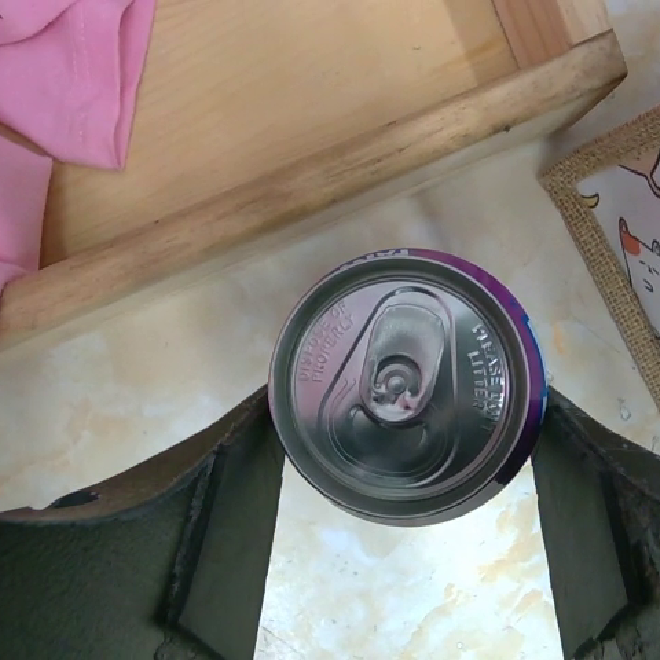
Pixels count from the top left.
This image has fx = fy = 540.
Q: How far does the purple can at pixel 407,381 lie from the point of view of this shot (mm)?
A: The purple can at pixel 407,381 appears at a camera distance of 119 mm.
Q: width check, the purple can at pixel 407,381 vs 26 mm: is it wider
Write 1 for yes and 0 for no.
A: 1
